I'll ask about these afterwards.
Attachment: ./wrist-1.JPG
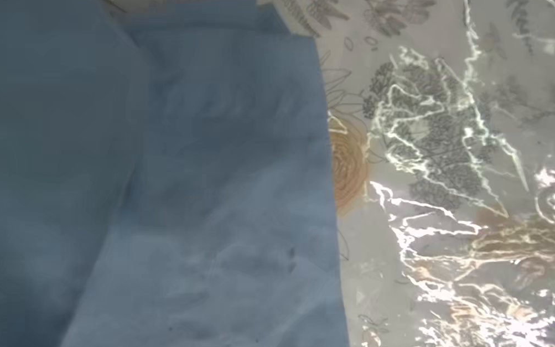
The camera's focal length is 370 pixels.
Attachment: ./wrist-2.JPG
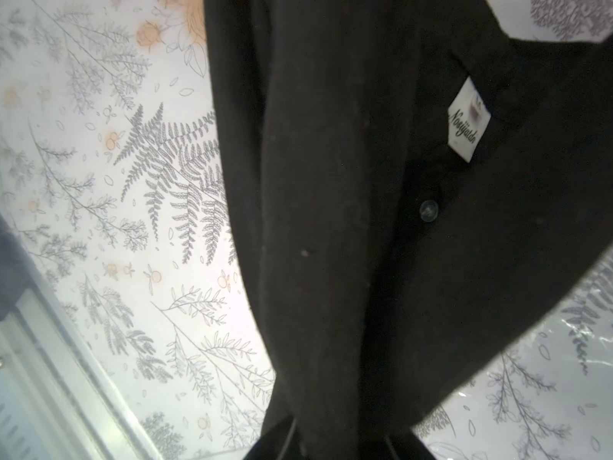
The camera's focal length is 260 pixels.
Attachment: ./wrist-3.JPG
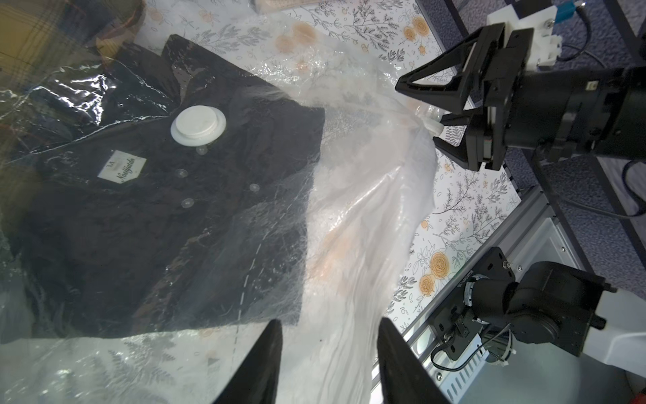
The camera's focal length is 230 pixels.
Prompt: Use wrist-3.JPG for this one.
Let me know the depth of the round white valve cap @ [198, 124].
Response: 253 millimetres

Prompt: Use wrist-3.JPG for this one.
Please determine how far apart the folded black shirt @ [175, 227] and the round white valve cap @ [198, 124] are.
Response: 108 millimetres

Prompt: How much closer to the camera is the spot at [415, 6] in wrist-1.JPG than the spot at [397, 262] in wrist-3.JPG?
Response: 175 millimetres

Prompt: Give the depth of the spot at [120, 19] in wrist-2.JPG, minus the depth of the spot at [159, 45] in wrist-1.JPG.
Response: 101 millimetres

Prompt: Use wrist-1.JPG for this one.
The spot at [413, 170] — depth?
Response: 185 millimetres

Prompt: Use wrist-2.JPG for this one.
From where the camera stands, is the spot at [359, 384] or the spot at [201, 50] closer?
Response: the spot at [359, 384]

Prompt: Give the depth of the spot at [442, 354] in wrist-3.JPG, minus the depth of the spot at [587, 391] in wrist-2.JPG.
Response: 207 millimetres

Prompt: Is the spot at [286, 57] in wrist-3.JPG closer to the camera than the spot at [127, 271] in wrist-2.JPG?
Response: no

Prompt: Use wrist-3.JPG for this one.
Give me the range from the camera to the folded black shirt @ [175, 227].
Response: 229 millimetres

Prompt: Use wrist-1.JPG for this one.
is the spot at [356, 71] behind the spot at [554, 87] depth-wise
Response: no

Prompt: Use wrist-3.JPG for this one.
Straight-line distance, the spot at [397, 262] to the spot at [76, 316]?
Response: 352 millimetres

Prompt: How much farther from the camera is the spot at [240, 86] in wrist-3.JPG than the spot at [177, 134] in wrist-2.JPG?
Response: 80 millimetres

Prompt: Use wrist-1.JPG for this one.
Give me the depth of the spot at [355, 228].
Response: 179 millimetres

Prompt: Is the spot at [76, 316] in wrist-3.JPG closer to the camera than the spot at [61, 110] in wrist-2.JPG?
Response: yes

